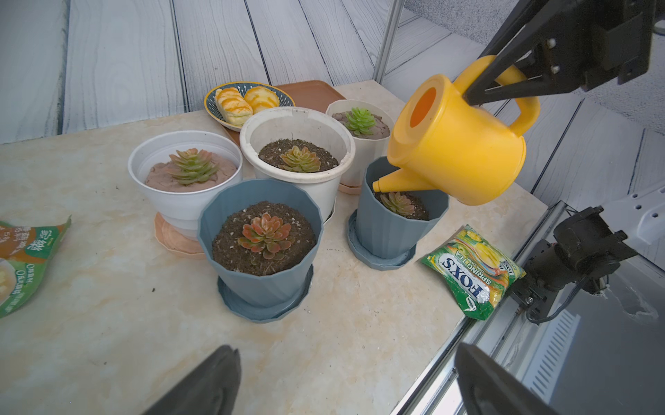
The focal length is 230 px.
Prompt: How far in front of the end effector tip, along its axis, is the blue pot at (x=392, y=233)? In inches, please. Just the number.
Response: 9.0

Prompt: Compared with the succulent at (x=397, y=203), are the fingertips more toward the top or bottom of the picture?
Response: bottom

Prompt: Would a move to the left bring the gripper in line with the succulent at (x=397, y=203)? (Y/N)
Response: N

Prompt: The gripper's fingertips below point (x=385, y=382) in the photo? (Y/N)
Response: N

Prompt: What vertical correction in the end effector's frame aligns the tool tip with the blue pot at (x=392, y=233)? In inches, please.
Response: 3.1 down

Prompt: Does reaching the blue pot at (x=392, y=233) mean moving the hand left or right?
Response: right

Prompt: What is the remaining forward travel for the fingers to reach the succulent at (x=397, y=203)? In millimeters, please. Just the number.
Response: 283

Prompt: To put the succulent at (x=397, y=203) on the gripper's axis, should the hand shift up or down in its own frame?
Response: down

